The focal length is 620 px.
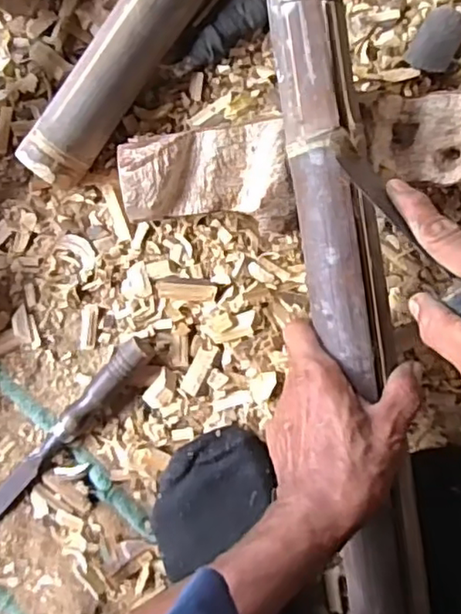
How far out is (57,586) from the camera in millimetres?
564

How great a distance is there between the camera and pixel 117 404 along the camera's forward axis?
558mm

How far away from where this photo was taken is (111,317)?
552 millimetres

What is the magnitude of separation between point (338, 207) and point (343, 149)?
48mm

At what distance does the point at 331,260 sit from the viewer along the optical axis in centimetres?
44.5

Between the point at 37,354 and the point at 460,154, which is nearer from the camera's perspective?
the point at 460,154

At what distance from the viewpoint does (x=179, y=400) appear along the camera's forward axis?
0.546 m

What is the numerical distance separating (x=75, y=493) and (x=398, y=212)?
0.366 metres

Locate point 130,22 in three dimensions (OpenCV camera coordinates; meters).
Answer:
(-0.083, -0.234, 0.472)

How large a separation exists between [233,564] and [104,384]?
0.194 m

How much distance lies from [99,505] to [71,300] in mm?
179

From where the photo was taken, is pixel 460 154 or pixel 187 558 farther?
pixel 187 558

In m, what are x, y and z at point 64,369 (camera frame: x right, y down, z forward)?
(-0.150, 0.053, 0.558)

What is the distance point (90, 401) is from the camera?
0.536 meters

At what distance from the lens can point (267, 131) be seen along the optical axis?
485 mm

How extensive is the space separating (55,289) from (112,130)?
0.501 ft

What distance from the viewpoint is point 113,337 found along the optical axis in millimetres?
554

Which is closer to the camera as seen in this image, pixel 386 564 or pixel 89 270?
pixel 386 564

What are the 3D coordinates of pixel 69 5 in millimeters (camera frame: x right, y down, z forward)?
(-152, -285, 535)

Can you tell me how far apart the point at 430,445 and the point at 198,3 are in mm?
420

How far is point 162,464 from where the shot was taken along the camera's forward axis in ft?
1.808
